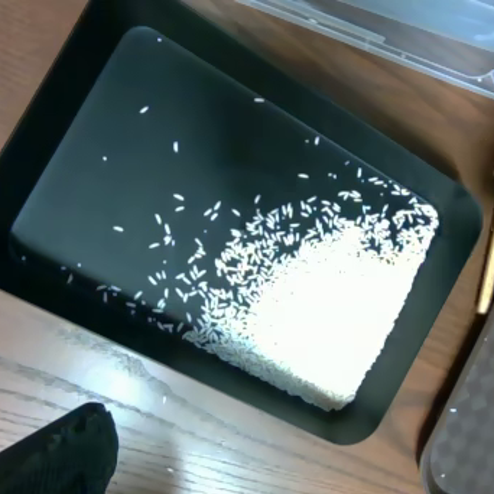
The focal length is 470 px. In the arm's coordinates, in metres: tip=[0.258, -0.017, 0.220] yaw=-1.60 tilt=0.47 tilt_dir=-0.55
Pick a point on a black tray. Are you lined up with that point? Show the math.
Black tray: at (93, 159)
Where the gripper would land: (227, 292)
Error right in the image ~ -0.084 m
Error up in the image ~ 0.086 m
Image right, in the arm's axes = (cos(yaw), sin(yaw)) = (cos(-1.60), sin(-1.60)) = (-0.029, -1.000)
Image up, in the arm's axes = (-sin(yaw), cos(yaw)) = (1.000, -0.029)
Move = error right * image right + error up * image up = -0.084 * (-0.029, -1.000) + 0.086 * (1.000, -0.029) = (0.088, 0.082) m
Goal = tip + move = (0.258, -0.017) + (0.088, 0.082) = (0.346, 0.065) m
Length of the move = sqrt(0.088**2 + 0.082**2) = 0.120 m
Lined up (within 0.02 m)? 0.120 >= 0.02, so no
